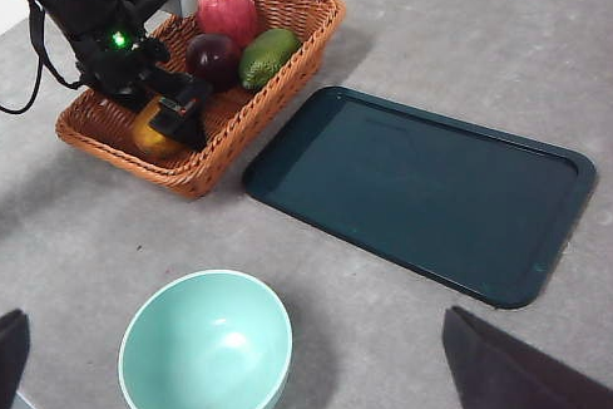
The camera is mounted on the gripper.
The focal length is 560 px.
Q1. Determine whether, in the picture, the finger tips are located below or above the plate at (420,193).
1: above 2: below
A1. 2

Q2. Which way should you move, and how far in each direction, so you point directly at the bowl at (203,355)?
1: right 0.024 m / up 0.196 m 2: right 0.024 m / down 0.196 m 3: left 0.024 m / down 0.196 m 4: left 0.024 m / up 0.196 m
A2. 3

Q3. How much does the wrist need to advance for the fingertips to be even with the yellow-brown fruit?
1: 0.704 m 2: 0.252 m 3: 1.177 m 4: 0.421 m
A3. 4

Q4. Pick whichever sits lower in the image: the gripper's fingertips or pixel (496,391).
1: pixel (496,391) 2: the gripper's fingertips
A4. 1

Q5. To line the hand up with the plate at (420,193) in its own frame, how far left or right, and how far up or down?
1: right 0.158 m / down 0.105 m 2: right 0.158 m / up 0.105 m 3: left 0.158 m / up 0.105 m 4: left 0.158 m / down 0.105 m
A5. 1

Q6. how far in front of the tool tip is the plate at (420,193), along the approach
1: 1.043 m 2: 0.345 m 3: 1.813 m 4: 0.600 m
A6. 2

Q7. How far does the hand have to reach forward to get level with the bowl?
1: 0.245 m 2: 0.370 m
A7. 1

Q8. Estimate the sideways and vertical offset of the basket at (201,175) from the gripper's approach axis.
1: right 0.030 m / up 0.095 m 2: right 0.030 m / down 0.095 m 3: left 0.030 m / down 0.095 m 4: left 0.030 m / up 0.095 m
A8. 3

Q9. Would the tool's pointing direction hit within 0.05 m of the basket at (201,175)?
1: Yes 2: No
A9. 2

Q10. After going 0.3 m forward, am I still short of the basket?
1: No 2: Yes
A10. 2

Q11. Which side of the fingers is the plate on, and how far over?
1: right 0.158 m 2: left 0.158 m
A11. 1

